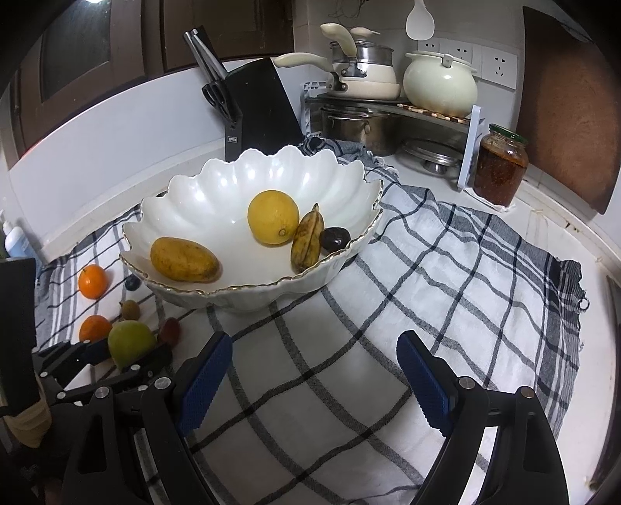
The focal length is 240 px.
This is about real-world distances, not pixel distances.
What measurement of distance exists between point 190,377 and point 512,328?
26.5 centimetres

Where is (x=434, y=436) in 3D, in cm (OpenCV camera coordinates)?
(8.4, 11.9, 12.1)

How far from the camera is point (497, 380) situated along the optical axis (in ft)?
0.462

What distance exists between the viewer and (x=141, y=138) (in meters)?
0.341

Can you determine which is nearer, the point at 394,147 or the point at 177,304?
the point at 177,304

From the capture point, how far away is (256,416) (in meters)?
0.142

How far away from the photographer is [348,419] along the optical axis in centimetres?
13.9

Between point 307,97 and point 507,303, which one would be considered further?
point 307,97

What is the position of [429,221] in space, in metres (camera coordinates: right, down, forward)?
(0.153, -0.060, 0.288)

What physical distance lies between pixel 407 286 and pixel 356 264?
5.6 cm

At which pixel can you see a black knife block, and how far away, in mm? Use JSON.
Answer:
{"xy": [260, 109], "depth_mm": 375}

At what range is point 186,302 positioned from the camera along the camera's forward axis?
0.534ft

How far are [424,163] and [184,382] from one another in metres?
0.553

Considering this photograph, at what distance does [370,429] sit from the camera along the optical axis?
13.2 cm

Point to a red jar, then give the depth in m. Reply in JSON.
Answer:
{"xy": [503, 171], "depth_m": 0.297}

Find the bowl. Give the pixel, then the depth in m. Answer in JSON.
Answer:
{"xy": [248, 291], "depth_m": 0.135}

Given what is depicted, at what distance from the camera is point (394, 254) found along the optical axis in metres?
0.252

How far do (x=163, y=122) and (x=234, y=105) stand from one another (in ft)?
0.546

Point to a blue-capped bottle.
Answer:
(16, 241)

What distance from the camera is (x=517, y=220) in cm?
31.9
